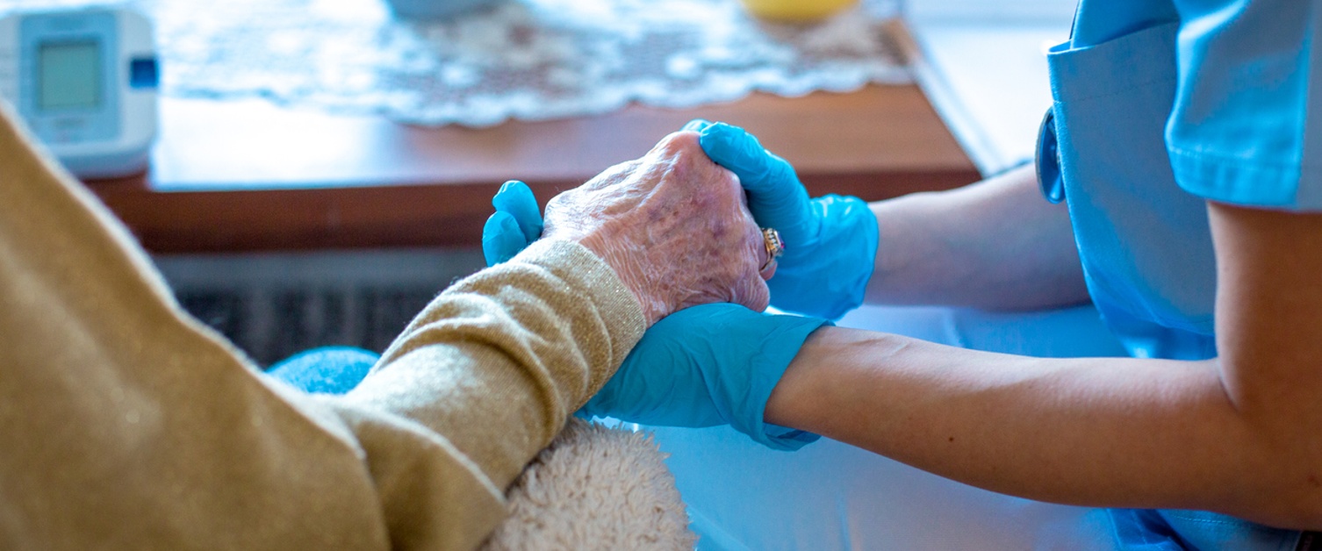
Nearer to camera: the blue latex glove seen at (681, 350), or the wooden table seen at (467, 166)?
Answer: the blue latex glove
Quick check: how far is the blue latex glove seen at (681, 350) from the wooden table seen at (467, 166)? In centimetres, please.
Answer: 38.1cm
